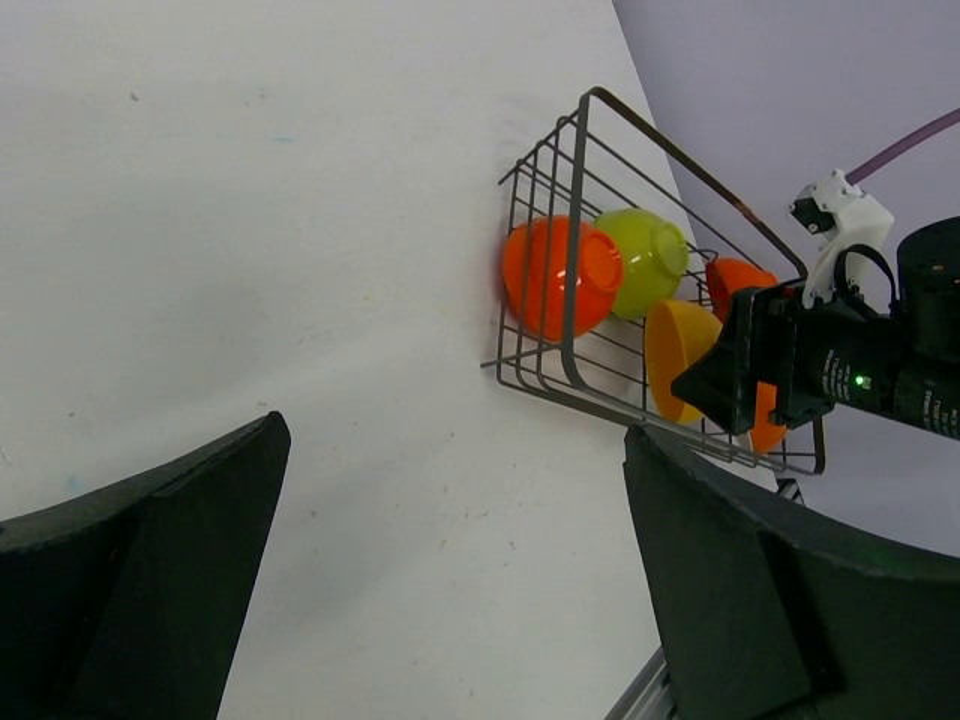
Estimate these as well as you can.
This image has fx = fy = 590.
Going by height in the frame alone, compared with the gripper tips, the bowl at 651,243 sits higher.
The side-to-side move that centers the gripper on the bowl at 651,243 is 15.9 centimeters right.
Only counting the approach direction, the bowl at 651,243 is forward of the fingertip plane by 34.3 centimeters.
